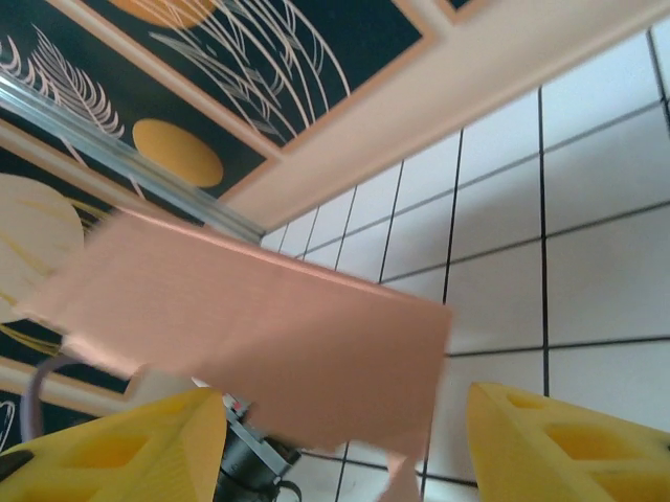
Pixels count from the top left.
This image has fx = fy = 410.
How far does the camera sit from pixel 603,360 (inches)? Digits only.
10.8
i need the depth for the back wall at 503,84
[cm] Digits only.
49.5
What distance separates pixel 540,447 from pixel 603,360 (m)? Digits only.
0.262
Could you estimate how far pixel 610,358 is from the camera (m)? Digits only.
0.272
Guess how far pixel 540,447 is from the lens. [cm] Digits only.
6.3
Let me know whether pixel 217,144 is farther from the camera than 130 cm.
Nope.
